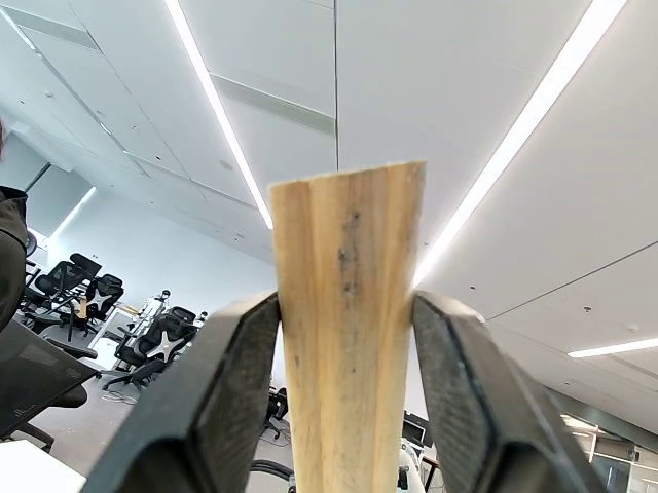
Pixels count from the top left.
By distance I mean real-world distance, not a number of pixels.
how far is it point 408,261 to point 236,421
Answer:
About 60 mm.
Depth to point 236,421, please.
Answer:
About 67 mm.
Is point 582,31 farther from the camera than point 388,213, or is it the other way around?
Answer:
Point 582,31.
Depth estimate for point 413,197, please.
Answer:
About 86 mm.
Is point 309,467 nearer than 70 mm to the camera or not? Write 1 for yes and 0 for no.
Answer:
0
